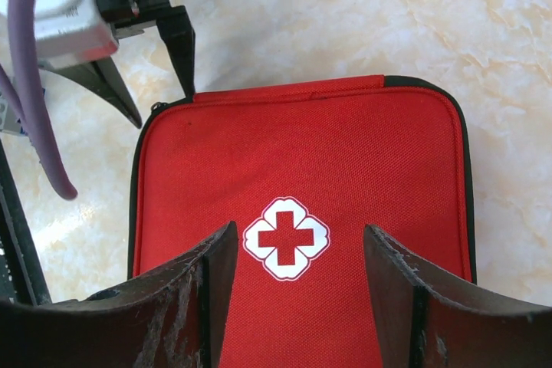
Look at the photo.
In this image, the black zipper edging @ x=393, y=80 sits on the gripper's right.
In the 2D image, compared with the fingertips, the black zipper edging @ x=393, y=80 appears higher.
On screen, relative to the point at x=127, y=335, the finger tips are higher.
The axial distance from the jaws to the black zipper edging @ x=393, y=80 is 13.5 cm.
